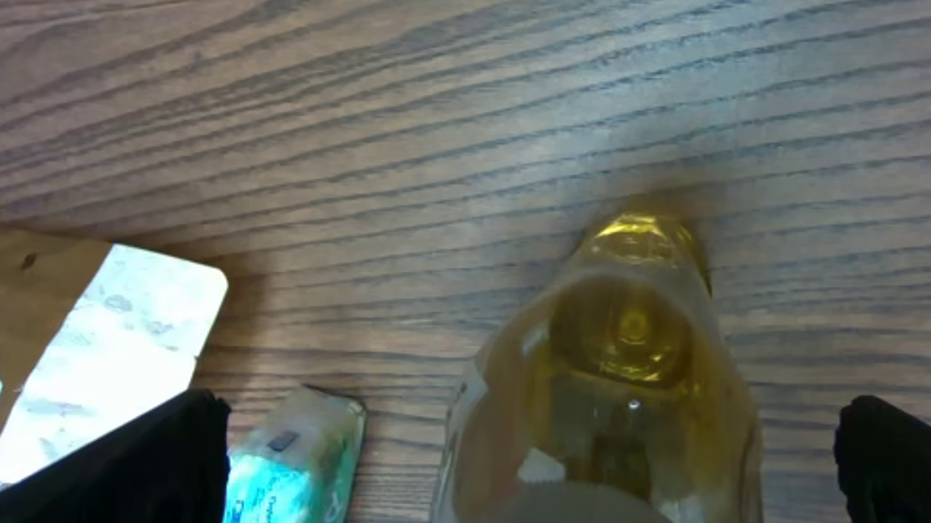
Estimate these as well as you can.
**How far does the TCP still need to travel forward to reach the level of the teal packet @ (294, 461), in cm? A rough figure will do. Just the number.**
6

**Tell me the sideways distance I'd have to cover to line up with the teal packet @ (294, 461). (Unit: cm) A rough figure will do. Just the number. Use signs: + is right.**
-7

